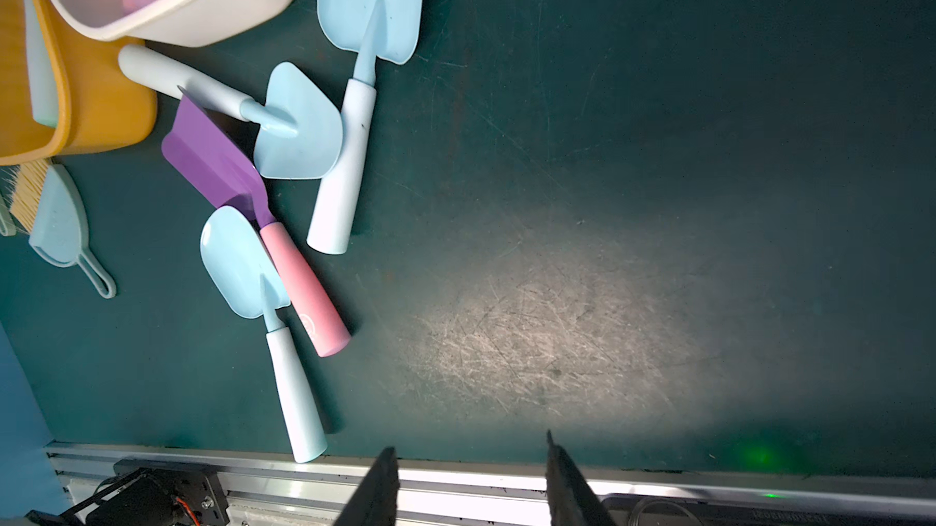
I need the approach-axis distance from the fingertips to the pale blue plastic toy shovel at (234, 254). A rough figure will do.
The pale blue plastic toy shovel at (234, 254) is 0.20 metres ahead.
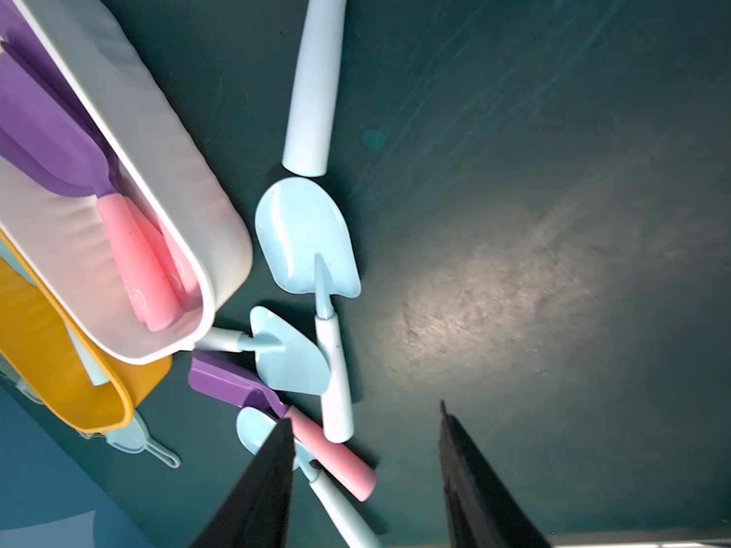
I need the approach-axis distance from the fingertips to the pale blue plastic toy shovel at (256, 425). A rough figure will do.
The pale blue plastic toy shovel at (256, 425) is 0.17 metres ahead.
